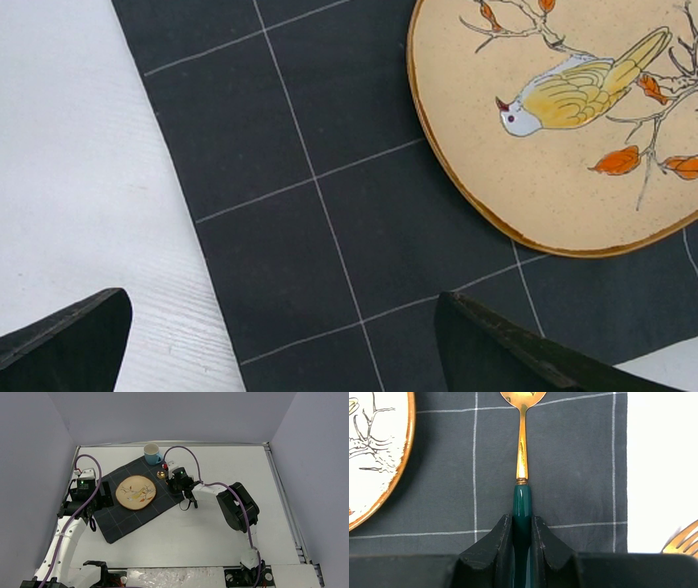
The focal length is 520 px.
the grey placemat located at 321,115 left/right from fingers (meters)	0.017 to the right
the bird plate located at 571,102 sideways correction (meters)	0.155 to the right
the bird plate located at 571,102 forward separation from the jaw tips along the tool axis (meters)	0.160
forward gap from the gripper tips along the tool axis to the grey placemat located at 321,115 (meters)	0.159
